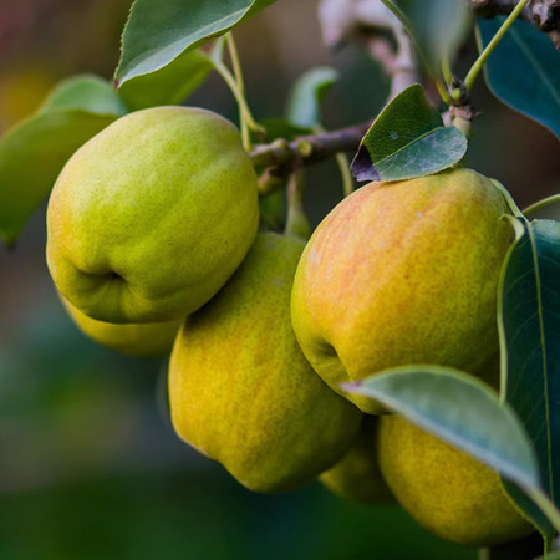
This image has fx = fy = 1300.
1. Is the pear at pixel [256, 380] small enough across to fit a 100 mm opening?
yes
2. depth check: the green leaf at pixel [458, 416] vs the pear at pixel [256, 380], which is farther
pear
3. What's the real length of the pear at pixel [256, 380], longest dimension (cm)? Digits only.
9.5
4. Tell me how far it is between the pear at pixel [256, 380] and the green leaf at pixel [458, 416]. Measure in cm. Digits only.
13.5
